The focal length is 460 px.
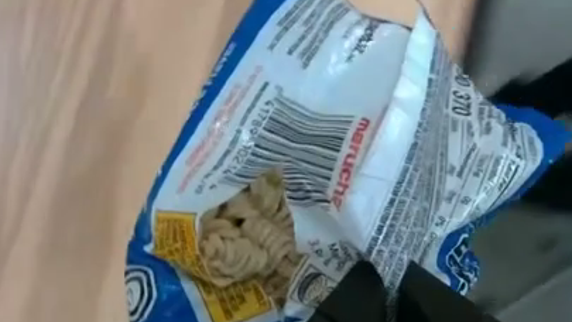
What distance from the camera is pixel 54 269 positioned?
21.6 cm

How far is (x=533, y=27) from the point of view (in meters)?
0.305

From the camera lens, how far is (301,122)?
0.114 metres

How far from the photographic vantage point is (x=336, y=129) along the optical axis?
11.1 centimetres

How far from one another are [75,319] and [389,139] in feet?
0.605

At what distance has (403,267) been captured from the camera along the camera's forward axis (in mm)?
92

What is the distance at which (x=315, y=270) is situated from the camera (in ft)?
0.346

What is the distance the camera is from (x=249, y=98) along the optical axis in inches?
4.64

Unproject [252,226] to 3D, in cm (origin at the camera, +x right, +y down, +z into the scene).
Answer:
(-0.8, 1.6, 11.4)

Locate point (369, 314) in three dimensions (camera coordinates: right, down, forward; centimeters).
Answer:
(1.4, 2.5, 7.2)

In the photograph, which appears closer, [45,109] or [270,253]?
[270,253]

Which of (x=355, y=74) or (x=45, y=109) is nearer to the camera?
(x=355, y=74)

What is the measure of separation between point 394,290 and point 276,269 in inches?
1.35

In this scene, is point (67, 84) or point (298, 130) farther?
point (67, 84)

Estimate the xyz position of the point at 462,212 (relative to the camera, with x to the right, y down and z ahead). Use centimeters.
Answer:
(4.4, 1.3, 11.0)

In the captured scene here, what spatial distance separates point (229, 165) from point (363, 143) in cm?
3.4

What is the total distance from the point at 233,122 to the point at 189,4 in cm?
13.7

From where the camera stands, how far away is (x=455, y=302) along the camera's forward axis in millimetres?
74

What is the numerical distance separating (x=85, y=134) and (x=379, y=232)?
0.166 m

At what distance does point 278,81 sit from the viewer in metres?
0.118

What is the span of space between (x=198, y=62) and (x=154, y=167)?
5.5 centimetres
